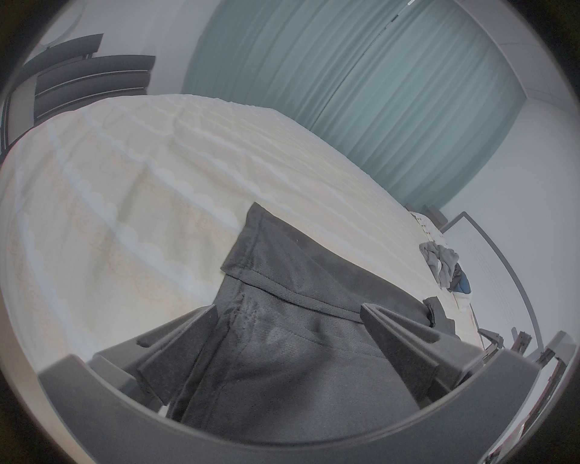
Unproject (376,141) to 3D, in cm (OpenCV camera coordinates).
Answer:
(76.8, -80.5, 115.3)

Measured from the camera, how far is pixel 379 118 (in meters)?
1.03

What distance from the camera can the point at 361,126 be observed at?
3.649ft

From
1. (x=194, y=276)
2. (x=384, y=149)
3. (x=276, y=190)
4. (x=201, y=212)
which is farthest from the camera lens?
(x=384, y=149)

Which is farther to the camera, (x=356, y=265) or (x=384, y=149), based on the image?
(x=384, y=149)

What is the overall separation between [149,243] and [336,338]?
0.18m

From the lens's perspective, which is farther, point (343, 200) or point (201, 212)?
point (343, 200)

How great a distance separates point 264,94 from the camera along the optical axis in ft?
3.77

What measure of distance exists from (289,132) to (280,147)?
0.976ft

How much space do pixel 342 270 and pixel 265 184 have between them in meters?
0.17

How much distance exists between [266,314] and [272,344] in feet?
0.07

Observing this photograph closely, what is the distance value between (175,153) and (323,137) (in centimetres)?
137.8

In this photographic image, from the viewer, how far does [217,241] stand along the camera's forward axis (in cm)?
13.6

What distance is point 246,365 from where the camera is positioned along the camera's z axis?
3.13 inches

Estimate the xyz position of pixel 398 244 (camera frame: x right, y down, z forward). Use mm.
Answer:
(335, 36, 421)

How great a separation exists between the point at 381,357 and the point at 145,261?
23.6 centimetres

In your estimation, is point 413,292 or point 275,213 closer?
point 275,213

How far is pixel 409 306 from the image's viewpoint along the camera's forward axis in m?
0.23

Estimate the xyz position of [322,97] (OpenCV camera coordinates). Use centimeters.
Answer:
(28.4, -114.8, 106.1)

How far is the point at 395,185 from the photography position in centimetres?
135.7

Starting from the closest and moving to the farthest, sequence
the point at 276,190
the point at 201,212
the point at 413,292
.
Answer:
the point at 201,212 < the point at 276,190 < the point at 413,292

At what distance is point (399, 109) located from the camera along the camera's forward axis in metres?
0.94

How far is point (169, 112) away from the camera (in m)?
0.24
